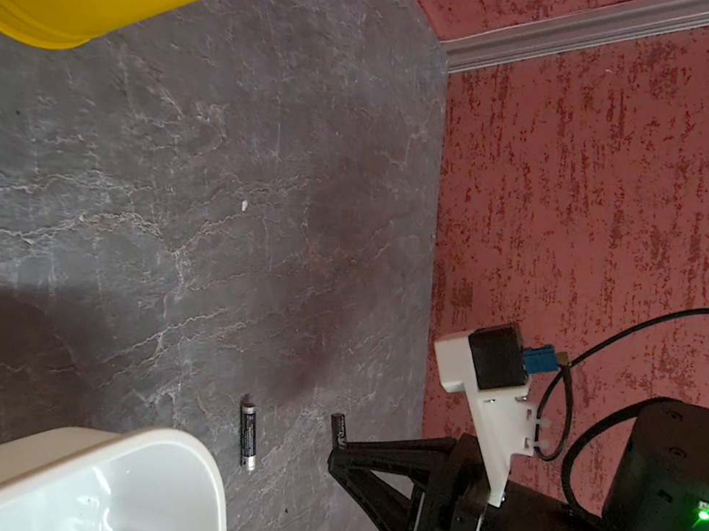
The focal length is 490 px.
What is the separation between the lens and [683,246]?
67.5 cm

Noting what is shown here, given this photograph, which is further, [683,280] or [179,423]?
[683,280]

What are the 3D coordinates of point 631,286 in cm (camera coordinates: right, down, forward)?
(34.8, 2.9, 69.2)

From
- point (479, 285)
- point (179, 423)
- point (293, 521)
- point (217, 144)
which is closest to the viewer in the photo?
point (179, 423)

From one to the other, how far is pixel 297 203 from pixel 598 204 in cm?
49.2

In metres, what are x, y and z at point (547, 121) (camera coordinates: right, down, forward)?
(0.261, -0.185, 0.750)

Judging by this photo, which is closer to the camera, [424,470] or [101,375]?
[101,375]

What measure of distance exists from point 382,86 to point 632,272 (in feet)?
1.337

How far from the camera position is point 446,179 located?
2.632 feet

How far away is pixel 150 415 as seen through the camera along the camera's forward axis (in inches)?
9.75

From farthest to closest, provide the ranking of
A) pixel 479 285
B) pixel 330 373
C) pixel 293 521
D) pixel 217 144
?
1. pixel 479 285
2. pixel 330 373
3. pixel 293 521
4. pixel 217 144

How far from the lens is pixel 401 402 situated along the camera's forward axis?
2.056 feet

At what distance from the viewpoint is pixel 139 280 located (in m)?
0.241

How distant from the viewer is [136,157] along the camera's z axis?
0.238 metres

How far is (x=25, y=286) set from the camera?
0.185 m

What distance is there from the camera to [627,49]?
719 mm

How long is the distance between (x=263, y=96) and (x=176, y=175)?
10.2cm

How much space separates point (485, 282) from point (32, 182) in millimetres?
660

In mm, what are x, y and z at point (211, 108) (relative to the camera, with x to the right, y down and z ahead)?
(-87, -87, 290)

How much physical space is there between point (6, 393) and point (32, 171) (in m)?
0.086

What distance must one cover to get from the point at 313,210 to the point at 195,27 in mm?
164

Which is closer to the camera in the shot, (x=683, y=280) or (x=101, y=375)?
(x=101, y=375)

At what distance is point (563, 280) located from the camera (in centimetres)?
72.4
